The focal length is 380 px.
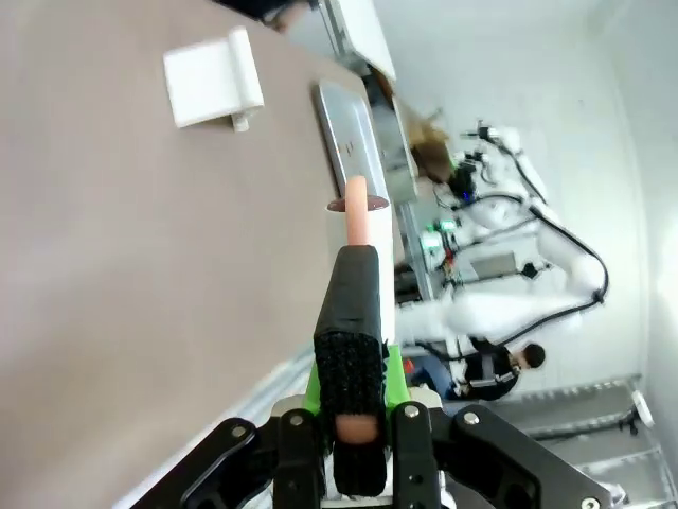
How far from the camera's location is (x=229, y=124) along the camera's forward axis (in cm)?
50.9

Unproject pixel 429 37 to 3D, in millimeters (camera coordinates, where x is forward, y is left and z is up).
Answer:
(3518, -893, 2542)

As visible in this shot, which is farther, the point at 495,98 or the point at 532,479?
the point at 495,98

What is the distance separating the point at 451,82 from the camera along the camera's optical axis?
358.7cm

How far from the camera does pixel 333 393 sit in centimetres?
10.5

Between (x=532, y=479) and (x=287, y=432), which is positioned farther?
(x=287, y=432)

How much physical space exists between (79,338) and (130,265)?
0.092m

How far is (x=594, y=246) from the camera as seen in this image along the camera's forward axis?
338.3 centimetres

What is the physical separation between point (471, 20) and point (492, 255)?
243.9 centimetres

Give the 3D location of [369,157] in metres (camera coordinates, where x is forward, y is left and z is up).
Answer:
(1.061, -0.065, 0.334)

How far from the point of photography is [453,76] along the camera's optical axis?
3.561m

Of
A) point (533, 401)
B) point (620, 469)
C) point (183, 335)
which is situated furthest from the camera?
point (533, 401)

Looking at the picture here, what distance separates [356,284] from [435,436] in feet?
0.173

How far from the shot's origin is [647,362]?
10.608 feet

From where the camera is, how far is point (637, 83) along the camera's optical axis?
240.8 centimetres

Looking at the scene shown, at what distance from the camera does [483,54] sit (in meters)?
3.360

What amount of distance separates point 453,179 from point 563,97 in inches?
124.39

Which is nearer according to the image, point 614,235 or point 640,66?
point 640,66

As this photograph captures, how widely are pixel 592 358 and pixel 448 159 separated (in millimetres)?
3844

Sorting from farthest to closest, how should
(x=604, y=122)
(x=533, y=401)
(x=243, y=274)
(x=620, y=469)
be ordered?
(x=533, y=401)
(x=604, y=122)
(x=620, y=469)
(x=243, y=274)

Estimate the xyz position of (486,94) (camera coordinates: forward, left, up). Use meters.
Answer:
(3.482, -1.448, 1.848)

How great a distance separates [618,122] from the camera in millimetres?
2951

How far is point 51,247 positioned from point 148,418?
0.186 m
